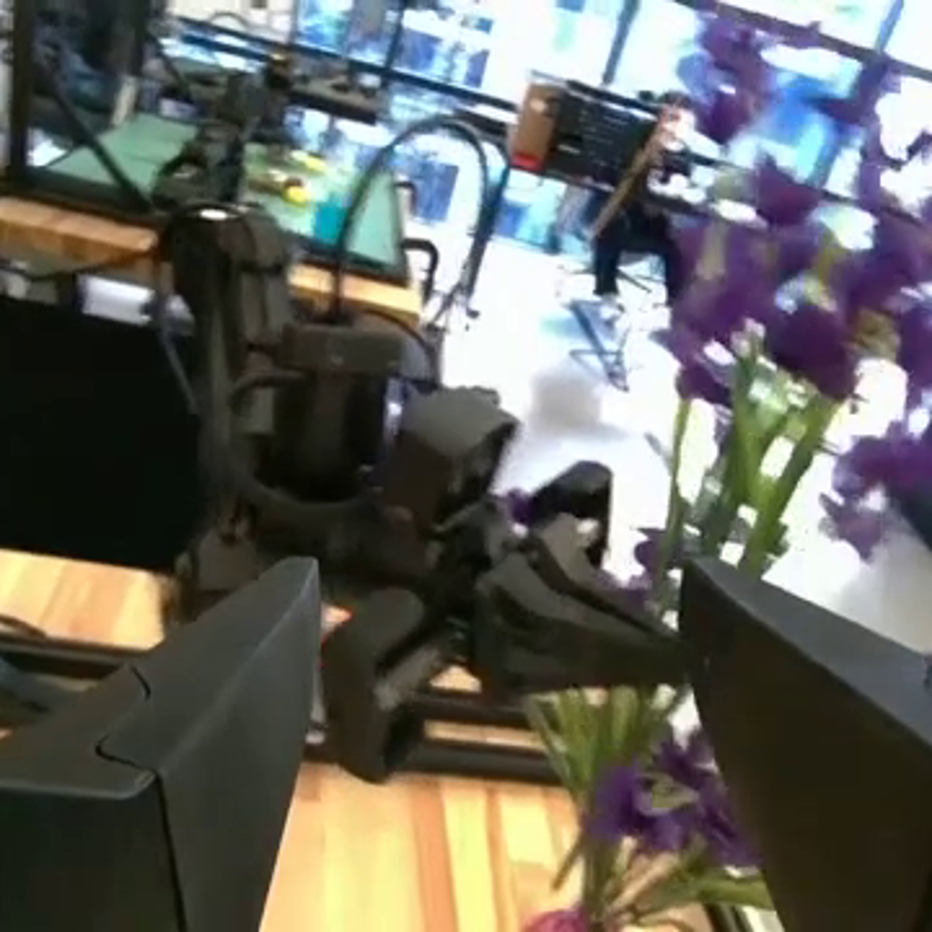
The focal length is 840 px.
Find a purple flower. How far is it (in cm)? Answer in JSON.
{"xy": [811, 350], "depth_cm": 23.2}
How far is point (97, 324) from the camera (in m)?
1.473
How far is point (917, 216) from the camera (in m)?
0.217
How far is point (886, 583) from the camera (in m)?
2.831
